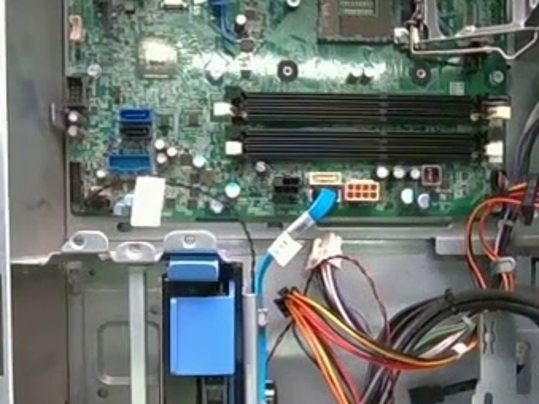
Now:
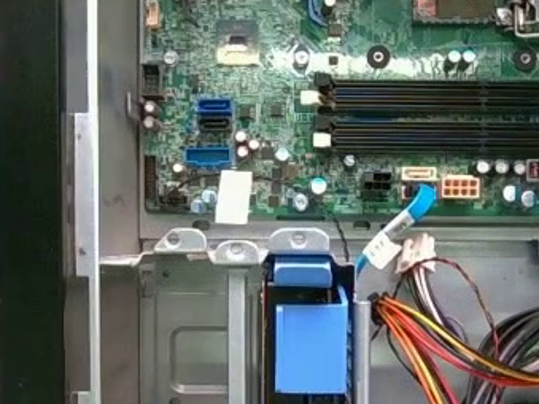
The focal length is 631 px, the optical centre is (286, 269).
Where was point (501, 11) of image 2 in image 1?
[398, 31]
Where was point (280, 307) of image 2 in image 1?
[174, 300]
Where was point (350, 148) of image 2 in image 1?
[261, 155]
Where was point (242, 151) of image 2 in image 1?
[161, 158]
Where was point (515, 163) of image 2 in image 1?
[412, 168]
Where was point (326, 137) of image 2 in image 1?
[238, 145]
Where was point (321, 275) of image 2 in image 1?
[209, 271]
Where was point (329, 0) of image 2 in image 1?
[241, 19]
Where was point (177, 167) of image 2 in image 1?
[100, 173]
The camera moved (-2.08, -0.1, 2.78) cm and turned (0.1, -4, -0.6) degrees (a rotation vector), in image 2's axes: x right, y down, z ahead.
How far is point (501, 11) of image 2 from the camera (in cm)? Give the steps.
In image 1: (398, 31)
Lens distortion: small
With the camera's turn undone = (398, 31) rotated by (-0.1, 4, 0.6) degrees = (447, 30)
Shift in x = 447 - 501 = -54 px
Pixels from centre = 447 - 286 = 161 px
Depth = (focal length * move right - pixels from centre * move ahead) / shift = (631 * (-2.08) - 161 * 2.78) / (-54) = (-1312.48 - 447.58) / (-54) = -1760.06 / (-54) = 32.6 cm
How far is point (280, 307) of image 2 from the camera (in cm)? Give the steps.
In image 1: (174, 300)
Lens distortion: small
With the camera's turn undone = (174, 300) rotated by (-0.1, 4, 0.6) degrees = (219, 300)
Shift in x = 219 - 280 = -61 px
Pixels from centre = 219 - 286 = -67 px
Depth = (focal length * move right - pixels from centre * move ahead) / shift = (631 * (-2.08) - (-67) * 2.78) / (-61) = (-1312.48 - (-186.26)) / (-61) = -1126.22 / (-61) = 18.5 cm
